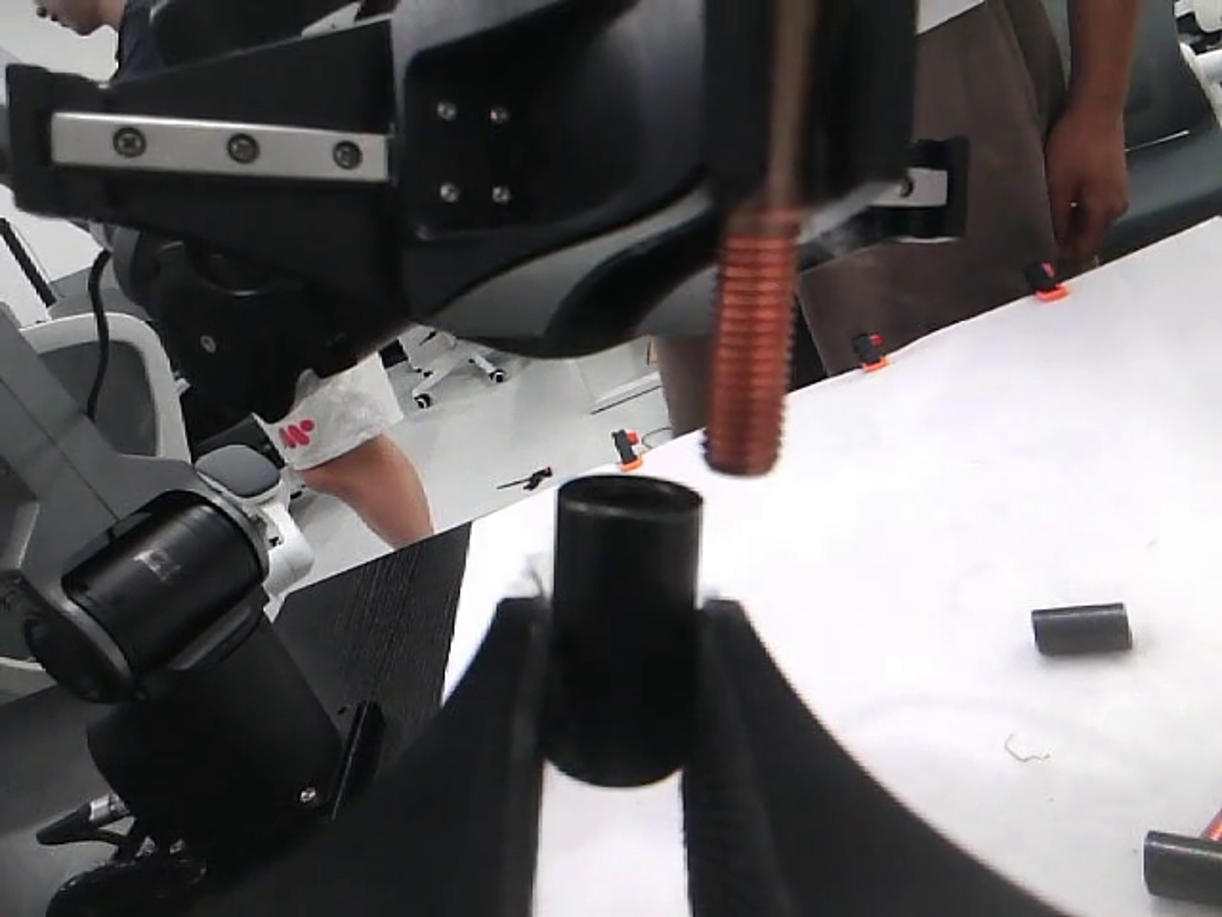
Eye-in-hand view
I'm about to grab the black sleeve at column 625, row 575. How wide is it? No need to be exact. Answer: Looks like 17 mm.
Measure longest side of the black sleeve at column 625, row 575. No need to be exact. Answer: Maybe 35 mm.
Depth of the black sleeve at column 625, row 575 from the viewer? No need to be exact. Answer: 101 mm, roughly.
